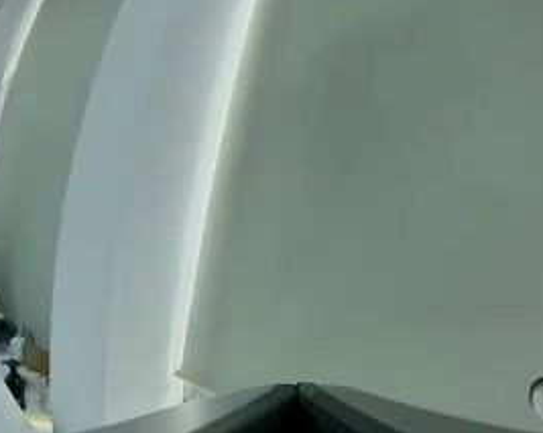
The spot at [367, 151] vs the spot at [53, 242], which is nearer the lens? spot at [367, 151]
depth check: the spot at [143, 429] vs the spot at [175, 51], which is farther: spot at [175, 51]
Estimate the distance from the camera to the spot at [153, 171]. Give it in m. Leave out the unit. 0.550
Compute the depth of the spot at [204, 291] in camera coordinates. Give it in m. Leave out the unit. 0.585
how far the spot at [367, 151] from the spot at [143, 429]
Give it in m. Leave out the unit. 0.490
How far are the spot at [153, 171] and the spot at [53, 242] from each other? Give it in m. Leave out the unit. 0.632
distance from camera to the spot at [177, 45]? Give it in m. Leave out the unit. 0.572
